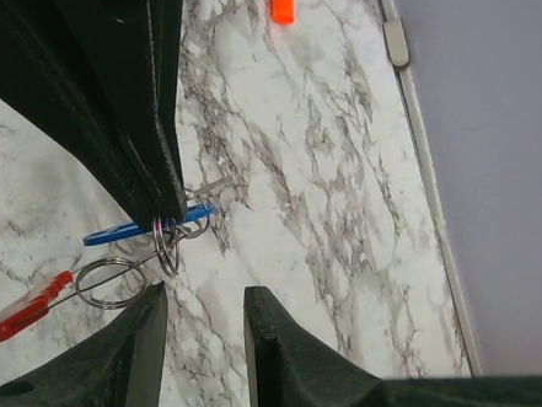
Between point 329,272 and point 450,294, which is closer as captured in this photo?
point 329,272

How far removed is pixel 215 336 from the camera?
0.424 metres

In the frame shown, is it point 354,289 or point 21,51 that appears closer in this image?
point 21,51

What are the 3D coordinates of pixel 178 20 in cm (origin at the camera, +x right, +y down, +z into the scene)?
(-2.8, -5.5, 14.6)

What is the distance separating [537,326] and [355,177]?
0.290 m

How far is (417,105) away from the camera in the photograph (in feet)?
2.243

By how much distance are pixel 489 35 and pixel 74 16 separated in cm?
62.2

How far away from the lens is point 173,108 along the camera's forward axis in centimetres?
15.2

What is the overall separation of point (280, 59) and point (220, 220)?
0.203 m

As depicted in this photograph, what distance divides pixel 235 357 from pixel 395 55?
44.8 cm

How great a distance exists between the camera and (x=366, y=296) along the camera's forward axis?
0.549 meters

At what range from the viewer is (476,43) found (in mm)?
620

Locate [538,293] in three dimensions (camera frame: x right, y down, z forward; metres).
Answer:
(0.320, 0.108, 0.600)

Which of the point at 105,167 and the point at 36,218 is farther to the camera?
the point at 36,218

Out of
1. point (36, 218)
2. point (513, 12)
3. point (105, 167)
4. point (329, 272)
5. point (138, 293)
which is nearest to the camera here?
point (105, 167)

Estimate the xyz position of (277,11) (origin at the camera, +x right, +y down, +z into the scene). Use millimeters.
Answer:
(5, -207, 538)

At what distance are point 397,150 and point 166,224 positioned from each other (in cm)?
52.8

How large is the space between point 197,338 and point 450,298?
0.376 m

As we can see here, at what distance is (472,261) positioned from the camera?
660mm

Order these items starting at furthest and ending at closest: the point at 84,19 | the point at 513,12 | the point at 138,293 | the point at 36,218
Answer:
the point at 513,12, the point at 138,293, the point at 36,218, the point at 84,19

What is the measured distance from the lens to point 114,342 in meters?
0.091

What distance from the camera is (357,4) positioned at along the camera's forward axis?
0.644m

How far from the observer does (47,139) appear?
0.369 m
